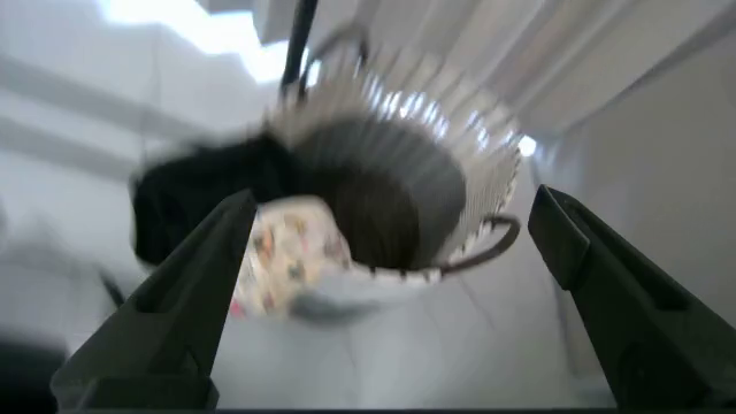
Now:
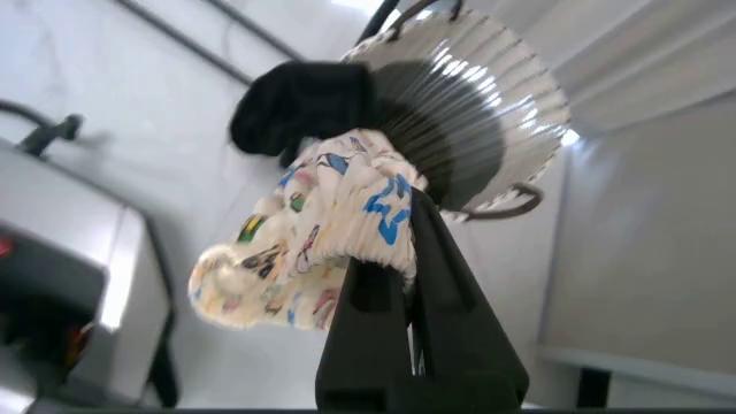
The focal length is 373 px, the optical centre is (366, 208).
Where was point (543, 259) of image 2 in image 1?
[544, 279]
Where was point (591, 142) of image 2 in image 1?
[550, 145]
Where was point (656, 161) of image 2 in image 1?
[620, 147]
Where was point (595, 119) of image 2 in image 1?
[546, 123]
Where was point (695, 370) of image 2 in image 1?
out of view
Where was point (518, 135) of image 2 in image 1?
[474, 159]
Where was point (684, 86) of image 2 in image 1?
[619, 70]
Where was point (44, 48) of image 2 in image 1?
out of view
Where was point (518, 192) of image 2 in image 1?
[490, 225]
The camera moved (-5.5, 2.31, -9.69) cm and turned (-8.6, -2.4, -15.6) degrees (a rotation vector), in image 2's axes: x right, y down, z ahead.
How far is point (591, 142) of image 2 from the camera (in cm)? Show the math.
Match in image 1: (550, 145)
Lens distortion: small
With the camera's turn undone = (550, 145) rotated by (8.6, 2.4, 15.6) degrees = (594, 142)
Parallax in x = 594 - 591 = 3 px, too small to triangulate
Depth ≈ 136.3 cm
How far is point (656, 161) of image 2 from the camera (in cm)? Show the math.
Match in image 1: (620, 147)
Lens distortion: small
With the camera's turn undone = (620, 147) rotated by (8.6, 2.4, 15.6) degrees = (665, 163)
Parallax in x = 665 - 656 = 9 px, too small to triangulate
Depth ≈ 113.0 cm
